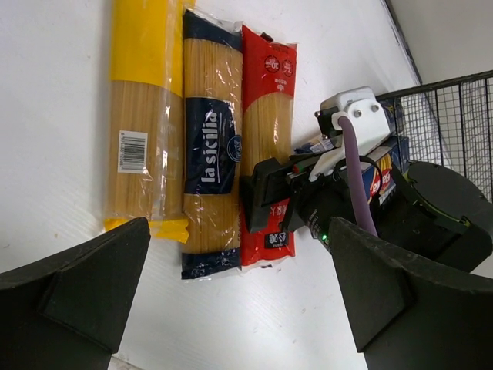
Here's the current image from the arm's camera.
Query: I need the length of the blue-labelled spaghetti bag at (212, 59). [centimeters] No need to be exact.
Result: I'd put the blue-labelled spaghetti bag at (212, 59) at 27 centimeters.
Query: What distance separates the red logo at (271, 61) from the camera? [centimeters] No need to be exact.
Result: Estimated at 36 centimeters.
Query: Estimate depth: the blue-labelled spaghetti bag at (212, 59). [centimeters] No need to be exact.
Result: About 31 centimeters from the camera.
